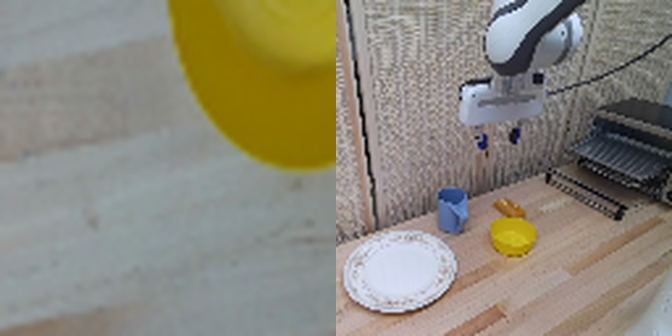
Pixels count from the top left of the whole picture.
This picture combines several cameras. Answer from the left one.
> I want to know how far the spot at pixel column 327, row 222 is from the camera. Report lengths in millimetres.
371 millimetres.
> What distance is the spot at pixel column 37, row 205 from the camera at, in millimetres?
384 millimetres.
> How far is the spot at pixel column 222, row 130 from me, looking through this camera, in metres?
0.314 metres.
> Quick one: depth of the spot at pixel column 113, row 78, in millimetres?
354 millimetres.
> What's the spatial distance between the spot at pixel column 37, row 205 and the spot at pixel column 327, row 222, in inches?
6.0 inches.
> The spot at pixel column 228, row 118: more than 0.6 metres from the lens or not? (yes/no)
No.
